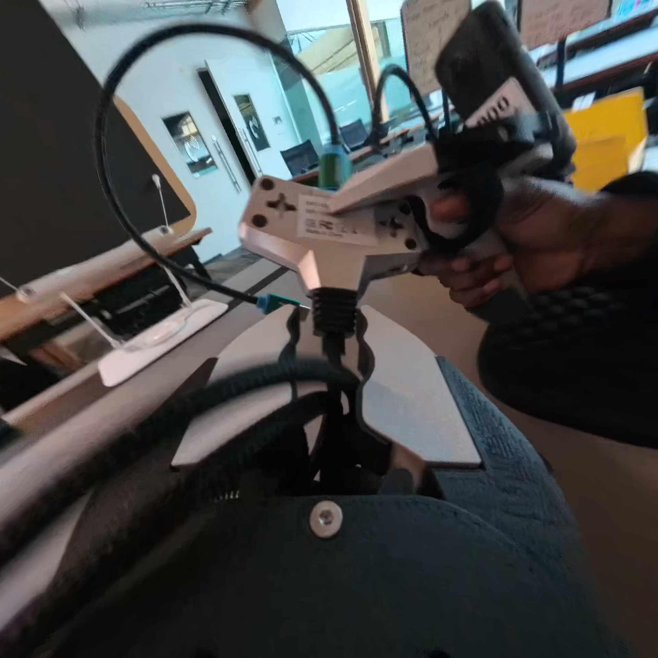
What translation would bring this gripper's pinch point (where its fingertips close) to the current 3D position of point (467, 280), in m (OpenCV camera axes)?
(0.093, -0.023, 0.040)

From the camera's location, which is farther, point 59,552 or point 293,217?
point 293,217

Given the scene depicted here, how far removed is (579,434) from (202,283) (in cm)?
26.0

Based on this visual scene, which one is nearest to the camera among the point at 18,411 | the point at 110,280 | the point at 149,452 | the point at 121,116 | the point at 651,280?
the point at 149,452

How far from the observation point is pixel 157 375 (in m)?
0.403

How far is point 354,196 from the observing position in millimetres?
138

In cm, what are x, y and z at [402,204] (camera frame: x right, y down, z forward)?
(4.2, -7.1, 15.7)

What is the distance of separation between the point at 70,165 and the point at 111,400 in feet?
1.122

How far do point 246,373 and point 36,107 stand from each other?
0.574 m

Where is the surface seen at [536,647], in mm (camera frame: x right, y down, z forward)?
(28, 42, 37)

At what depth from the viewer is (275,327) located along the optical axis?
0.356 feet

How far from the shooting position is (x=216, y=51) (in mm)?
4110

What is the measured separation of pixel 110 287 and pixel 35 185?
1.346 metres

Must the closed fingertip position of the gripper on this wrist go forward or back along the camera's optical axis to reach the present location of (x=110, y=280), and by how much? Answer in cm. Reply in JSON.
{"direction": "forward", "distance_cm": 124.6}

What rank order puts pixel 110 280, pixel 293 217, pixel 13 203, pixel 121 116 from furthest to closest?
pixel 110 280
pixel 121 116
pixel 13 203
pixel 293 217

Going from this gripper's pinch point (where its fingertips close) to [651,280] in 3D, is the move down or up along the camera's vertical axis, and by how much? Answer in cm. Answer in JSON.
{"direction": "up", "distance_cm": 2.1}

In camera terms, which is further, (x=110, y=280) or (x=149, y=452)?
(x=110, y=280)

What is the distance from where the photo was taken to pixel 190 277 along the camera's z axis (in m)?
0.198

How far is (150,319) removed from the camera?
1.615m

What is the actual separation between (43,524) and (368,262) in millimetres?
138

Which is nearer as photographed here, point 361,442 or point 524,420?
point 361,442

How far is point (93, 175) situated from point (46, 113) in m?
0.089

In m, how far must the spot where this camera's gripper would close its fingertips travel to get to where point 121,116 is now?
0.539

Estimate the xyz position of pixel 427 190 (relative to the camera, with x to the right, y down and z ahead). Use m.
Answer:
(0.053, -0.074, 0.147)

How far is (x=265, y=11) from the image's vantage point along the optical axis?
421.5 centimetres

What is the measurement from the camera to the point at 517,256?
182 mm

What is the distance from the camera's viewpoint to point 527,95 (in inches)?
6.69
